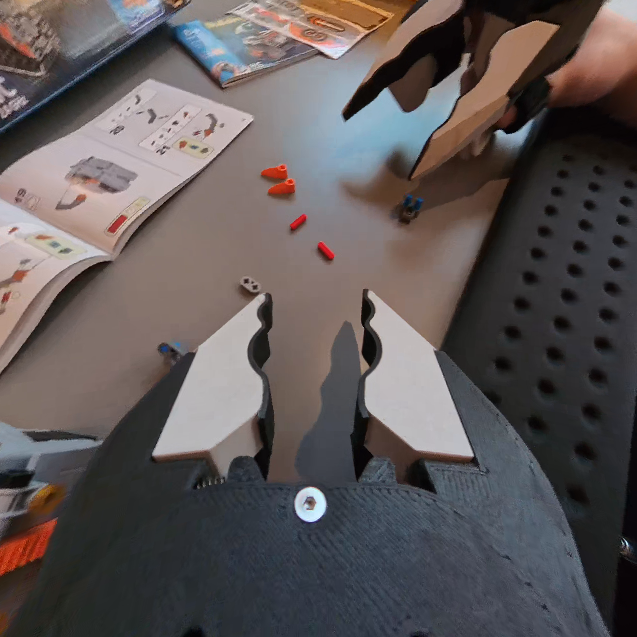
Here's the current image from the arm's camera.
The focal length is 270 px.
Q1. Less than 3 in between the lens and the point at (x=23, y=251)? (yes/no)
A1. no

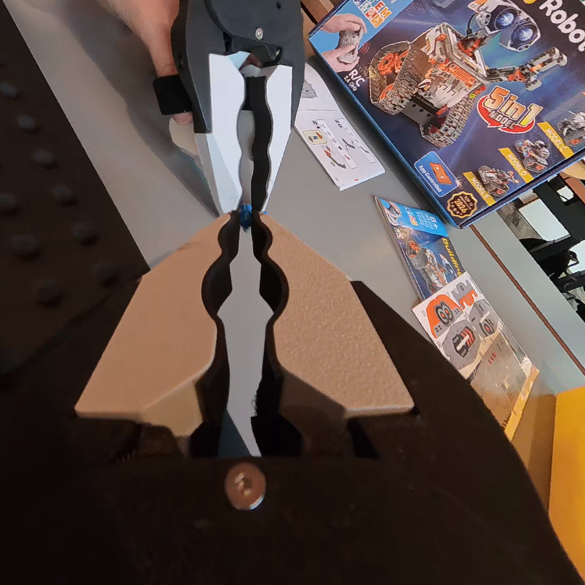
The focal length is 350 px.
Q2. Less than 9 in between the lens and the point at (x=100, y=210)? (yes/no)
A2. yes

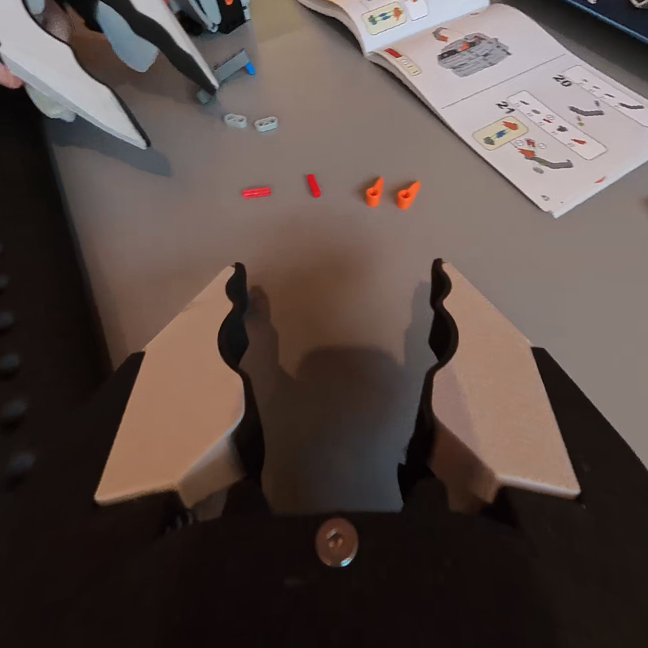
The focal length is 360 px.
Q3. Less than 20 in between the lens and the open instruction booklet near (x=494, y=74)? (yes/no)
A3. yes

